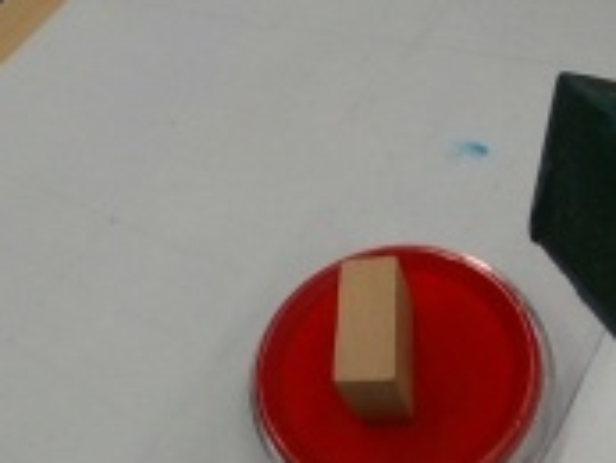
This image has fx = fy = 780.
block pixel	(375, 336)
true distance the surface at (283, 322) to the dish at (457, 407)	5.5 centimetres
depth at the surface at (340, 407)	20.9 centimetres
